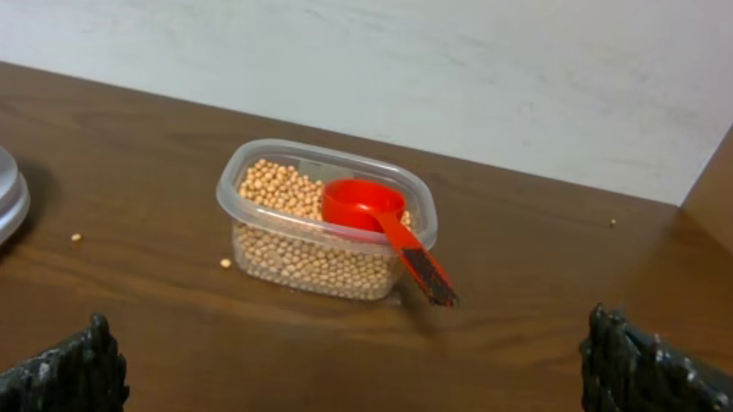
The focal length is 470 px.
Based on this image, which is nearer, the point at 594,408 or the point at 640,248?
the point at 594,408

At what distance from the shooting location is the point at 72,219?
0.354 meters

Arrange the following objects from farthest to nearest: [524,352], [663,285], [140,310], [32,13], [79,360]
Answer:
[32,13]
[663,285]
[524,352]
[140,310]
[79,360]

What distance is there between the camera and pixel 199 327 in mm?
299

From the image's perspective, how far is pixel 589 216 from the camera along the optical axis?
58.8 centimetres

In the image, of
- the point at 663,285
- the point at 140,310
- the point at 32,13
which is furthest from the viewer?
the point at 32,13

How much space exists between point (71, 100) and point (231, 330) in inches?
15.43

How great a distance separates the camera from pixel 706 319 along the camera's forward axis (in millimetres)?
457

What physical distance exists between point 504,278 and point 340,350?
0.186m

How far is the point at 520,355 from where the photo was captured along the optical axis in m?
0.351

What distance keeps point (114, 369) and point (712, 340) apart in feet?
1.636

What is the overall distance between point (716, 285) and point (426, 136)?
365mm

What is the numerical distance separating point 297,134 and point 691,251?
0.498 metres

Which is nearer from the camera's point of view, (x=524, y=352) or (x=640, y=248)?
(x=524, y=352)

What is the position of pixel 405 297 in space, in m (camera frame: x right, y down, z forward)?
(0.030, 0.072, 0.374)

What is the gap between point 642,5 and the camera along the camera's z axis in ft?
1.877

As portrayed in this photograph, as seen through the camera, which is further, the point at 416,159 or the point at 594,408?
the point at 416,159

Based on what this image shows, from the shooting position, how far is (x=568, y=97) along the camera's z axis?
0.625 metres

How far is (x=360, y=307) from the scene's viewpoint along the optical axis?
0.353m

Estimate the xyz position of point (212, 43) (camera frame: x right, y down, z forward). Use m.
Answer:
(-0.188, -0.197, 0.555)

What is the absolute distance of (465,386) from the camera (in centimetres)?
31.4

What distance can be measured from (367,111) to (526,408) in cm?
41.0

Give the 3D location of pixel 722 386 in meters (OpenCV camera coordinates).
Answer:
(0.048, 0.024, 0.065)
